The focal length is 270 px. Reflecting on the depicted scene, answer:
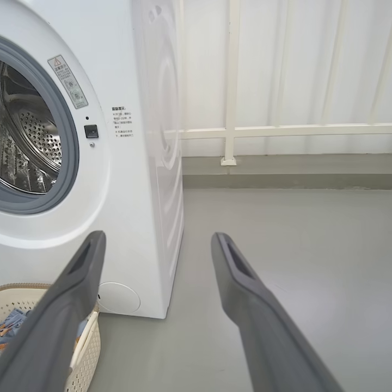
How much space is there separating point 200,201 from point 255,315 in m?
1.044

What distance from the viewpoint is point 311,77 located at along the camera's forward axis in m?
1.156

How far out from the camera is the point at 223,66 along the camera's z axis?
3.728 feet

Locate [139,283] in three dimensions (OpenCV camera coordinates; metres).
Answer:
(-0.118, 0.179, 0.547)

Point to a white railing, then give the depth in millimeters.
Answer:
[319,130], 1198 millimeters

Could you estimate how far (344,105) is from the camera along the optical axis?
1197mm

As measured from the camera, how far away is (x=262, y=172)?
119.8 cm

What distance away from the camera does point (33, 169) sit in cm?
62.6

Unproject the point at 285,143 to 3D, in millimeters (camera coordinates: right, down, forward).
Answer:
(405, -246, 1351)

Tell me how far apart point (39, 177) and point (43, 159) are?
0.244ft

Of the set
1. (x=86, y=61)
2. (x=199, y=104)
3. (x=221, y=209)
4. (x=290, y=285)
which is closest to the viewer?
(x=86, y=61)

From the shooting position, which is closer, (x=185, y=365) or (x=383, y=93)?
(x=185, y=365)

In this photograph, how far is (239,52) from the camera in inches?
44.24

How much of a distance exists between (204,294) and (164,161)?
1.173 ft

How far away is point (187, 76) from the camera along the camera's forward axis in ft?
3.807

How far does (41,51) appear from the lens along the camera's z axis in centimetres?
35.7

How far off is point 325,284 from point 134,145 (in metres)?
0.598

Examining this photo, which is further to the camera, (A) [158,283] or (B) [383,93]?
(B) [383,93]
